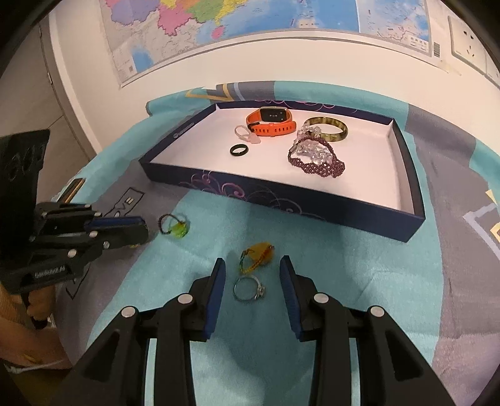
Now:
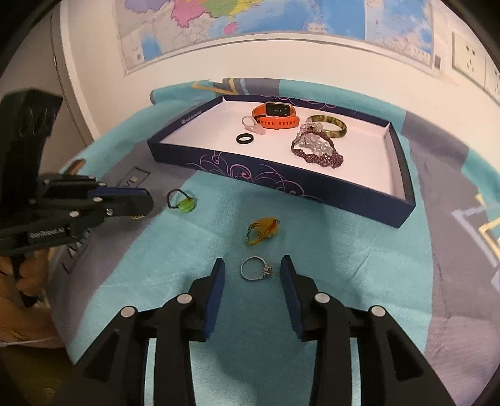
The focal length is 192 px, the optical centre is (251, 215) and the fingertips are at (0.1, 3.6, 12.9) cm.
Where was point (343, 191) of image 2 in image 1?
[344, 207]
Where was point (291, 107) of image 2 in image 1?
[287, 111]
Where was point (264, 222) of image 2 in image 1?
[258, 249]
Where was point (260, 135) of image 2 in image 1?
[255, 144]
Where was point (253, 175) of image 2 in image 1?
[246, 194]
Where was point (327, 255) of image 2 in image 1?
[327, 280]
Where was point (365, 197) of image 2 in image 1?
[369, 213]
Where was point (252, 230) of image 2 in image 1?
[245, 257]
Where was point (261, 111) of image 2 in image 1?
[256, 118]
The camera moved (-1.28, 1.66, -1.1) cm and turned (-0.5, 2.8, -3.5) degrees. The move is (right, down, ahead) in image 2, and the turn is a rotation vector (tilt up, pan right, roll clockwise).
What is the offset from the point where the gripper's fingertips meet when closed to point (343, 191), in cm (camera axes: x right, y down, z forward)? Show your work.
Same point in image 1: (344, 207)
Lens distortion: too large to triangulate
Depth ≈ 13.7 cm
Right of the camera ≈ 7.2 cm
Down from the camera ≈ -1.9 cm
Offset = (right, down, depth) - fingertips = (7.2, -1.9, 13.7) - (0.1, 3.6, 12.9) = (7.1, -5.5, 0.8) cm
Between the fingers? no
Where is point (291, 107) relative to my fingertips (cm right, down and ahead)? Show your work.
Same point in image 1: (287, 111)
Lens distortion: too large to triangulate
Depth ≈ 25.3 cm
Right of the camera ≈ 6.1 cm
Down from the camera ≈ -16.5 cm
Offset = (right, down, depth) - fingertips = (6.1, -16.5, 25.3) - (0.1, 3.6, 12.9) = (6.0, -20.1, 12.4) cm
Between the fingers? no
